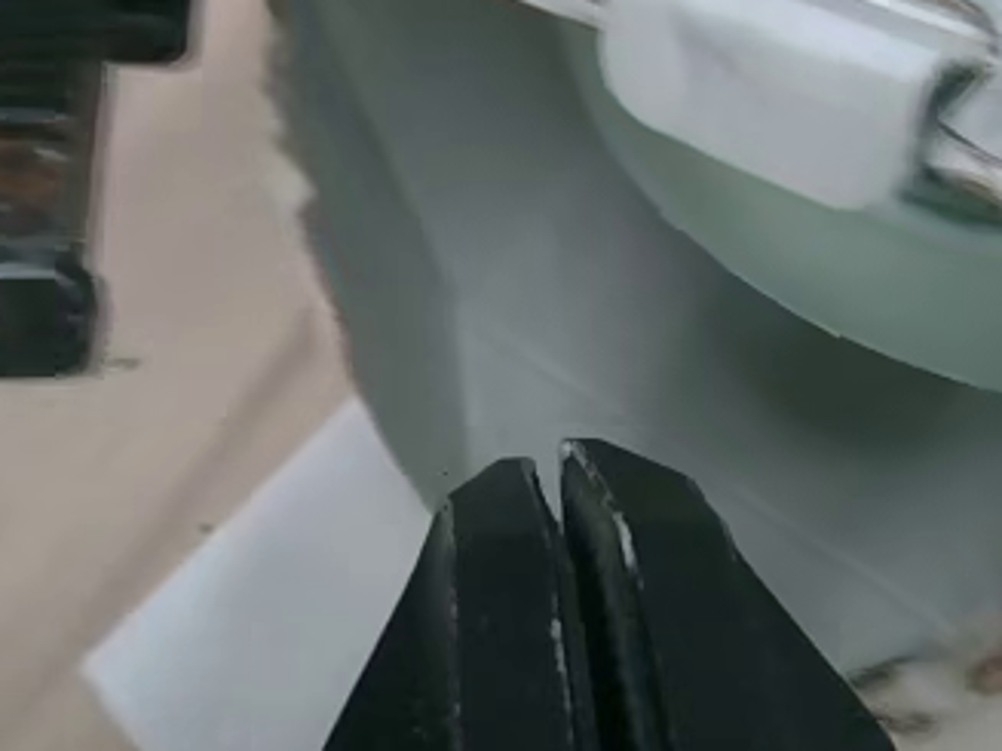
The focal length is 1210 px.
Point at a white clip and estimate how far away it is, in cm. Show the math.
Pixel: (789, 75)
Edges: (601, 9), (936, 117)
Size in pixels = √((936 − 601)² + (117 − 9)²) = 352 px
True size ≈ 2.9 cm
Depth = focal length × true size ÷ size in pixels = 1210 × 2.9 ÷ 352 = 10.0 cm
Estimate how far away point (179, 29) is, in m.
0.109
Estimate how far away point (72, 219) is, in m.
0.090
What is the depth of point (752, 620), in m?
0.069
